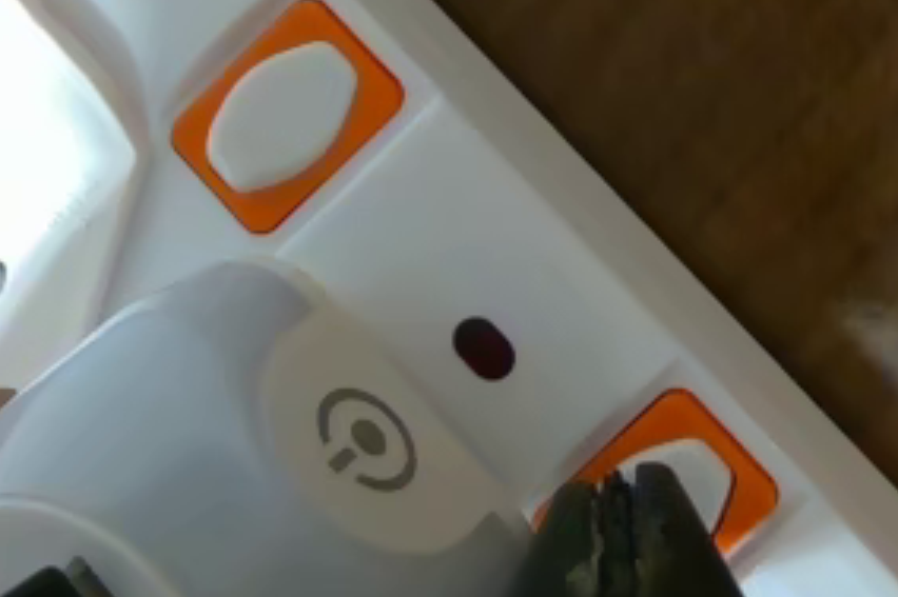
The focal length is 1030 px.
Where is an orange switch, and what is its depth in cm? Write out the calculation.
Position in the image: (301, 99)
Endpoints: (213, 189), (358, 44)
Span in the image = √((358 − 213)² + (189 − 44)²) = 205 px
Actual span ≈ 2.1 cm
Depth = focal length × actual span ÷ span in the image = 1030 × 2.1 ÷ 205 = 10.6 cm
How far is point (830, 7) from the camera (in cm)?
10.6
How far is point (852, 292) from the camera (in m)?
0.112
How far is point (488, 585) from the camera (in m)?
0.080
